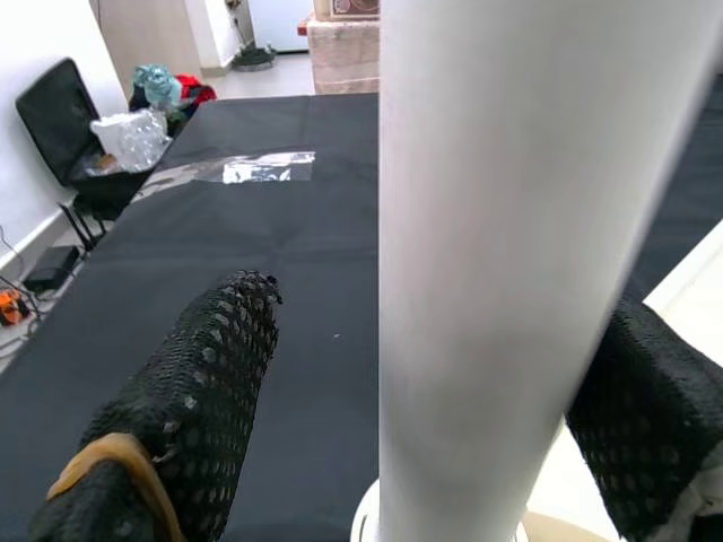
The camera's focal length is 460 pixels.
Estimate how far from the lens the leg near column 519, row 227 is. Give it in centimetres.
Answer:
Approx. 5.6 centimetres.
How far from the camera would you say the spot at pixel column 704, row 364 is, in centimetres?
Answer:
Approx. 6.3 centimetres.
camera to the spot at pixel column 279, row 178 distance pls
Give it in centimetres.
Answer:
Approx. 41.1 centimetres.
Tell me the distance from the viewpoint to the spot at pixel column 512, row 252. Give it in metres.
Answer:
Approx. 0.057 metres.
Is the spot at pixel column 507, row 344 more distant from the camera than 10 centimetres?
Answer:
No.
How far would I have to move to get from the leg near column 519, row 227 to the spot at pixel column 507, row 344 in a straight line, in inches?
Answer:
Approx. 0.7 inches.
